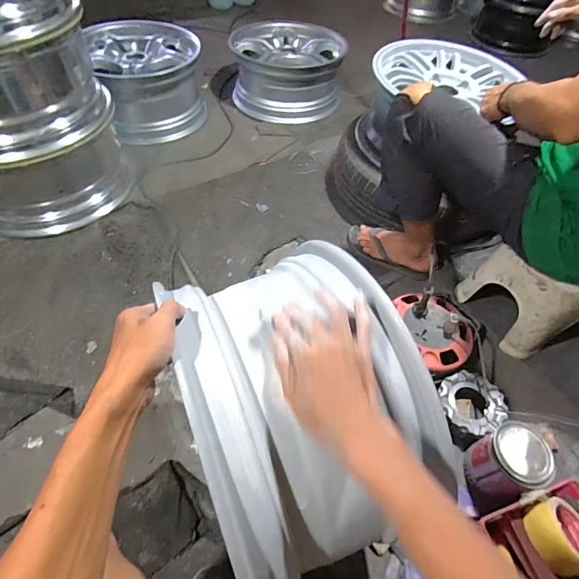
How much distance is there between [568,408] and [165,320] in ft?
2.816

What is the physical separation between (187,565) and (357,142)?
106.9cm

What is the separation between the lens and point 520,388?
33.04 inches

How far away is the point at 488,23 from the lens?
77.05 inches

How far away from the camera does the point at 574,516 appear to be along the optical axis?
59.0cm

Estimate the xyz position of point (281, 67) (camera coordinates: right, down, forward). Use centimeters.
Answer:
(-3.1, -81.1, 136.8)

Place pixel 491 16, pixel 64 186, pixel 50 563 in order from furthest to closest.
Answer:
pixel 491 16 > pixel 64 186 > pixel 50 563

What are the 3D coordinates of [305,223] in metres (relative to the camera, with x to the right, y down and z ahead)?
(0.047, -0.197, 1.122)

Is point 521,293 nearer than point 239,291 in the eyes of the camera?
No

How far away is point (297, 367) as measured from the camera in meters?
0.349

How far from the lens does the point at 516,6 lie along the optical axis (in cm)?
183.6

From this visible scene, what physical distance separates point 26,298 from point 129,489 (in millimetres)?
536

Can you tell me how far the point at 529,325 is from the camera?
2.721 ft

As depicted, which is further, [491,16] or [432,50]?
[491,16]

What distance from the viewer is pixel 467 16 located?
2.011m

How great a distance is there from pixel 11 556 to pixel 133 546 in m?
0.462

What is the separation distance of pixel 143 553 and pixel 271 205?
2.948ft

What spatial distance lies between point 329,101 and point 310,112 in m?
0.084

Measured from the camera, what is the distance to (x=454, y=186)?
2.534ft

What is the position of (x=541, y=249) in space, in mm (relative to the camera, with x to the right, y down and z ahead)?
(468, -75, 696)

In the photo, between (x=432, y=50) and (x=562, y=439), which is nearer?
(x=562, y=439)

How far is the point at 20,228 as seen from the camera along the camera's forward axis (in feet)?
3.495

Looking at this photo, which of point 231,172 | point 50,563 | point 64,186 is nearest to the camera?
point 50,563
